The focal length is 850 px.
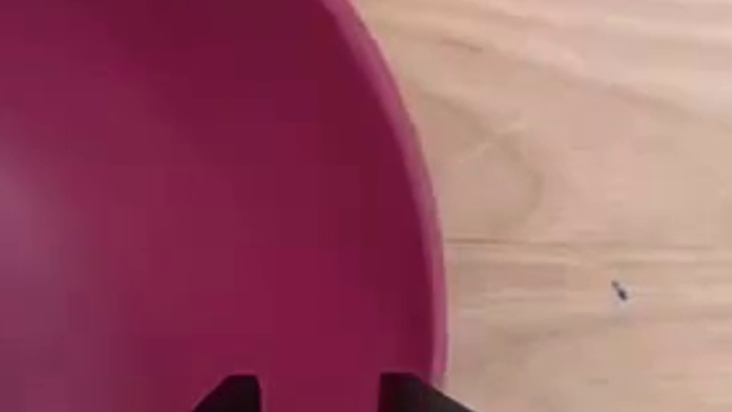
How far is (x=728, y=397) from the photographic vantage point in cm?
15.1

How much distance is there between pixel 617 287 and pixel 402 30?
0.055 meters

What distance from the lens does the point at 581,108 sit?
0.139 meters

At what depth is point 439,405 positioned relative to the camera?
3.69 inches

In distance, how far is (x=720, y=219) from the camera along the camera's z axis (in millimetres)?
144

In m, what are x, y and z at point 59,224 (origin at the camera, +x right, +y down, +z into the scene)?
(-0.049, 0.003, 0.132)

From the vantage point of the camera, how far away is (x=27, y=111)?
12.6 centimetres

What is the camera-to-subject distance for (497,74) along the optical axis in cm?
13.6

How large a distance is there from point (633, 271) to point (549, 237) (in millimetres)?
15

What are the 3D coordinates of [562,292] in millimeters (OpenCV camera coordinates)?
(32, 14, 145)

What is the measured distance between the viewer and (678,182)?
14.2 cm

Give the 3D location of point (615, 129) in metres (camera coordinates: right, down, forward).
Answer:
(0.038, -0.011, 0.140)

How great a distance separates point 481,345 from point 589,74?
4.6 centimetres

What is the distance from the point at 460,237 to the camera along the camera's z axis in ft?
0.464

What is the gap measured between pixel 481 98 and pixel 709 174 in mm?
38

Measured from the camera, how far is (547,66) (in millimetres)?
137
